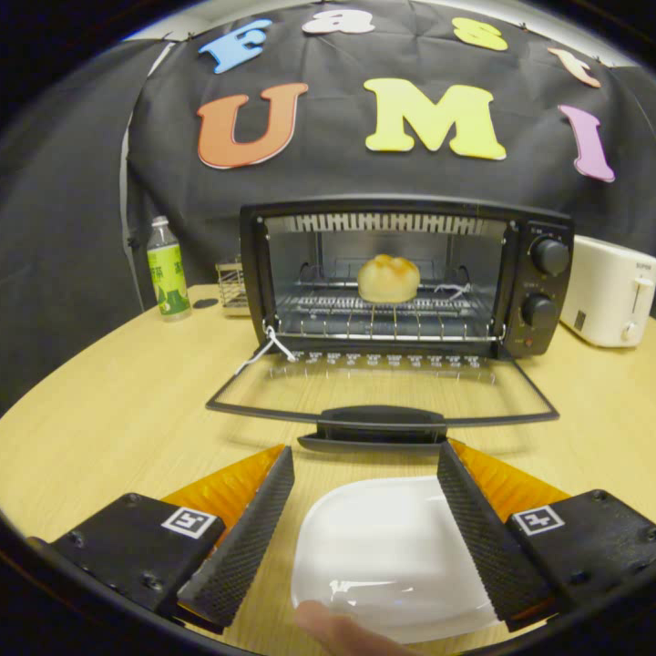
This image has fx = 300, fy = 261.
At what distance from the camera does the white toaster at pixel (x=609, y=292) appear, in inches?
11.7 inches
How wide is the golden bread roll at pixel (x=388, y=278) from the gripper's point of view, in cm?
6.2 centimeters
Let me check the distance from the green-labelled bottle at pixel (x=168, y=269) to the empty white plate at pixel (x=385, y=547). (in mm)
513 millimeters
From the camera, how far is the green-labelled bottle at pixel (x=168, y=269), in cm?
40.4 centimeters
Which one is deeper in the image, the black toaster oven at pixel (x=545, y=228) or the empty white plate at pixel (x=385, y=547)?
the black toaster oven
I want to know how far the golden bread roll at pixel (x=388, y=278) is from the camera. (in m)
0.280 meters
